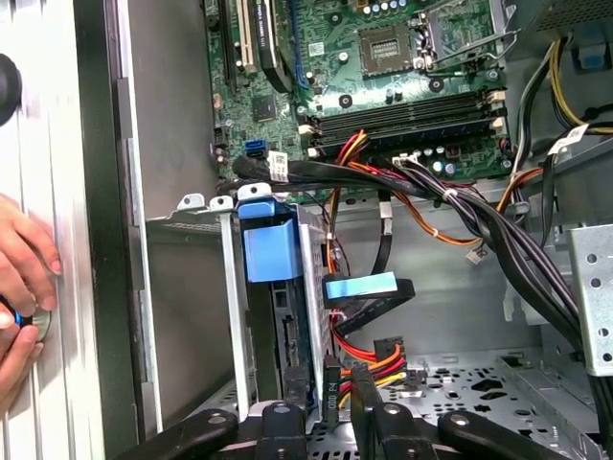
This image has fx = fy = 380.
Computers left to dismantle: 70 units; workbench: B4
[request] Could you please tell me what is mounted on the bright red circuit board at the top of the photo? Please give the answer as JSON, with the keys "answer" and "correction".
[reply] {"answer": "A processor socket and memory slots", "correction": "The circuit board is green, not red"}
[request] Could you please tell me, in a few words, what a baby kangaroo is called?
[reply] It's called a joey
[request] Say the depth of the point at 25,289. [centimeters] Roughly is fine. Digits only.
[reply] 35
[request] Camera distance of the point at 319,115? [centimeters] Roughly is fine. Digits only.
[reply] 33
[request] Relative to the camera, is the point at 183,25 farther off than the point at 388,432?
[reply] yes
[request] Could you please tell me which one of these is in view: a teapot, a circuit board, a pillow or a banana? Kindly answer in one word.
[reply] Motherboard
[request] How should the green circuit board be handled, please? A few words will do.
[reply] By its edges, with static protection
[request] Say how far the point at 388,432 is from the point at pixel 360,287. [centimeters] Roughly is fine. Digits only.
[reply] 6
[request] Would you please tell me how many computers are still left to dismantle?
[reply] There are 70 units left to dismantle.
